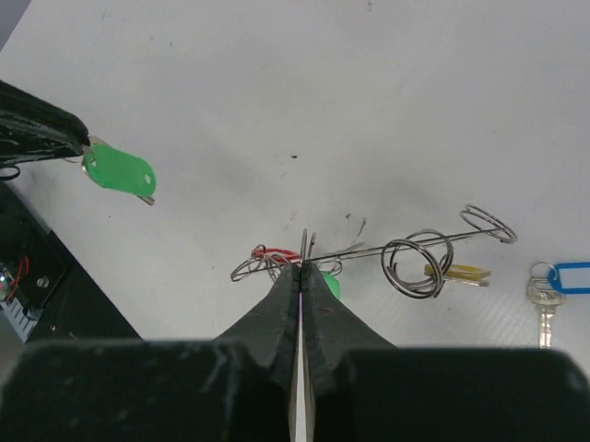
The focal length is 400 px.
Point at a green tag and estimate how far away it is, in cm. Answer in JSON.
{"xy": [121, 172], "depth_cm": 18.9}
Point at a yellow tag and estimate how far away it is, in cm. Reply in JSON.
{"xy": [462, 273], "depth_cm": 31.3}
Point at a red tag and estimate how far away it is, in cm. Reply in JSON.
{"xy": [273, 253], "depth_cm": 37.5}
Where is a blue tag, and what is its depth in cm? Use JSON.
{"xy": [586, 276], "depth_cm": 28.1}
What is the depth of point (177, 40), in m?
0.461
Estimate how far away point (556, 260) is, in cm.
29.1
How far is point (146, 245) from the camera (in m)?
0.434
